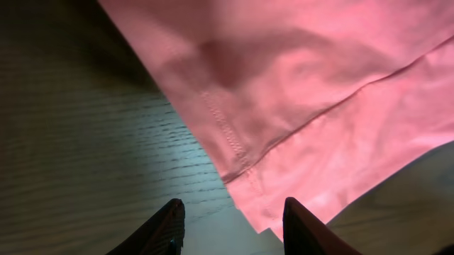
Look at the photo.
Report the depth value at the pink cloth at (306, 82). 0.144 m
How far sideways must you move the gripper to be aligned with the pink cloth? 0.050 m to the right
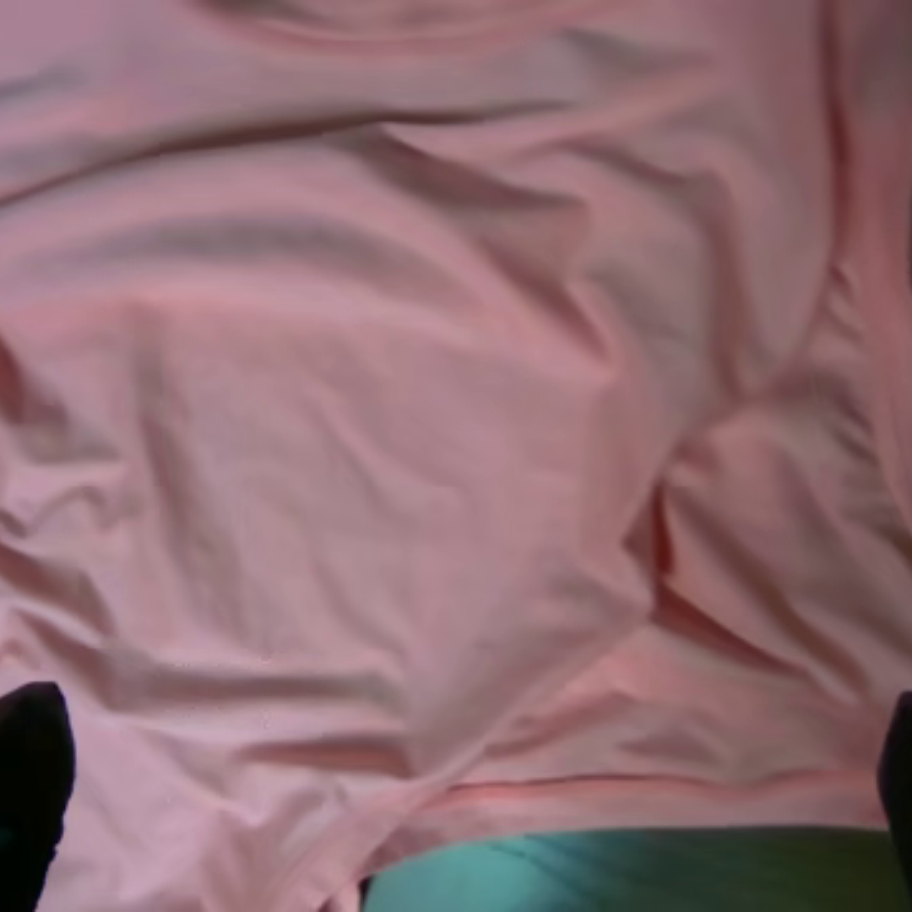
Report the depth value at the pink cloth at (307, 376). 0.314 m
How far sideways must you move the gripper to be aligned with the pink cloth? 0.066 m to the left
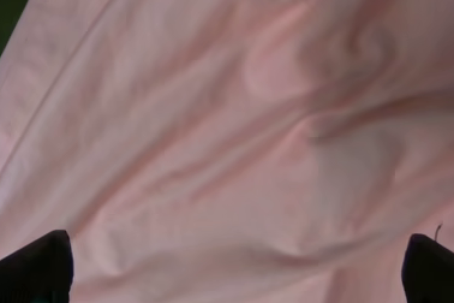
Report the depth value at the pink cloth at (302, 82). 0.239 m
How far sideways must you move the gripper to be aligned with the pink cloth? 0.038 m to the right
